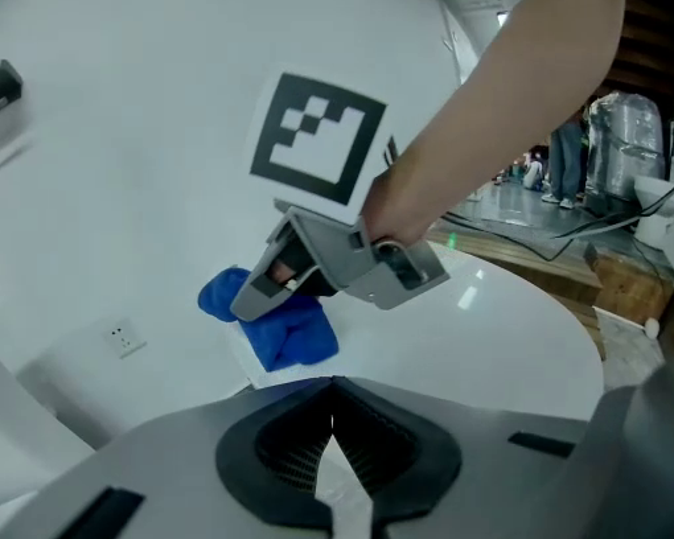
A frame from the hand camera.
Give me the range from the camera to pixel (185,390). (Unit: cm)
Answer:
43.4 centimeters
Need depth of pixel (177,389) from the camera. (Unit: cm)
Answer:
41.7 centimeters
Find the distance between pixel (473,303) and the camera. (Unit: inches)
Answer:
11.1 inches
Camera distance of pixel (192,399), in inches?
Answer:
17.7 inches
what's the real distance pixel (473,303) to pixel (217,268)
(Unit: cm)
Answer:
54.5 centimeters
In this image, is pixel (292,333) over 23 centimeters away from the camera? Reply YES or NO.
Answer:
NO
